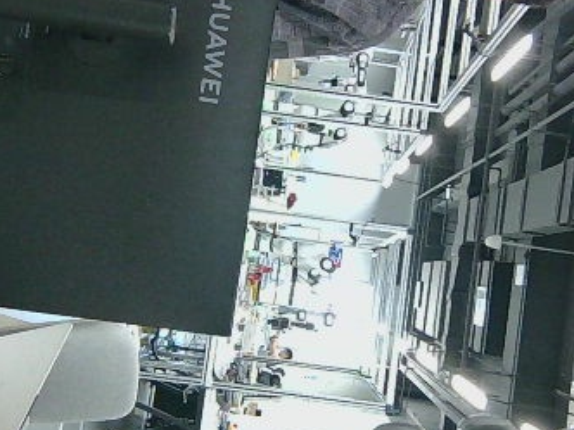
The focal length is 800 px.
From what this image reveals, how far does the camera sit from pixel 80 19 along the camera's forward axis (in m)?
0.698

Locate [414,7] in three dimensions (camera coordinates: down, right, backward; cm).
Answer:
(-36.5, 22.4, -141.5)

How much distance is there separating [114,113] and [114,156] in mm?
39

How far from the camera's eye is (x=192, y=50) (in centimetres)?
74.0

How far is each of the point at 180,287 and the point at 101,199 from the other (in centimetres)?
10.8

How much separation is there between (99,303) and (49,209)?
0.318 feet

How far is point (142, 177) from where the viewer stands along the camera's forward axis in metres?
0.741

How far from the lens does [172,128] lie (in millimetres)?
739

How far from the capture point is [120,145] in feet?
2.435

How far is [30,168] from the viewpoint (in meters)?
0.747

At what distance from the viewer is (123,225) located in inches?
29.23

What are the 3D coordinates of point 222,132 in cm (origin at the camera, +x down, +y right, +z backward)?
(-7.5, -5.9, -73.8)

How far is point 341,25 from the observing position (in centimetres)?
138.0

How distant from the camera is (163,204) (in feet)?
2.428

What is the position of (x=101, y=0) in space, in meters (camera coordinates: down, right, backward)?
(-0.182, -0.157, -0.696)
